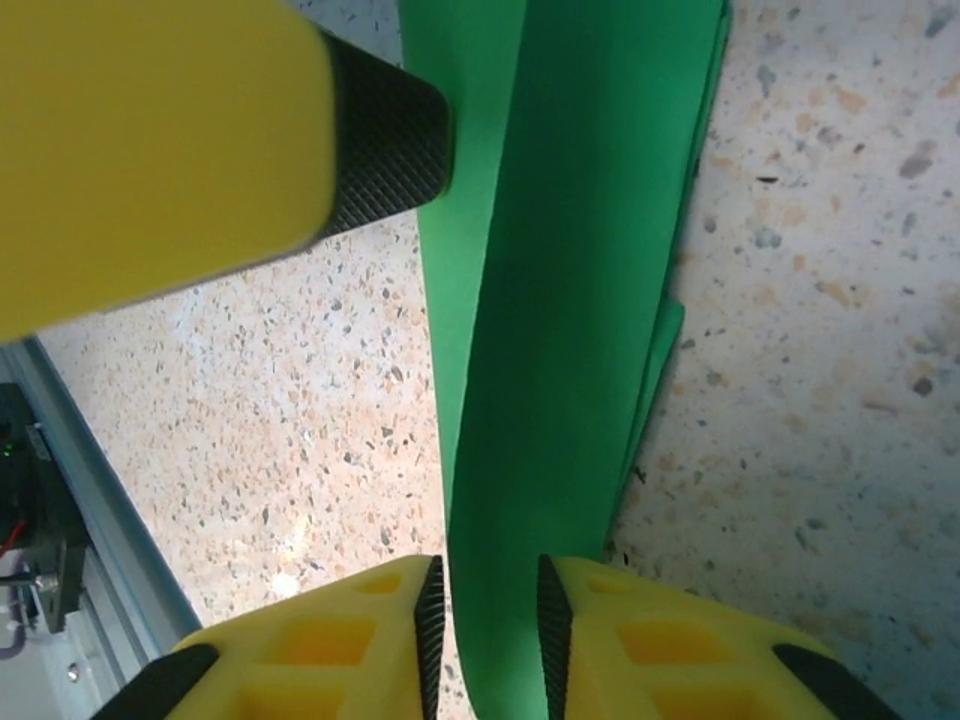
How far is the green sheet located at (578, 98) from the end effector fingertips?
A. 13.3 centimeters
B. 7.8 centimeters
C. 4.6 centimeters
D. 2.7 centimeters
B.
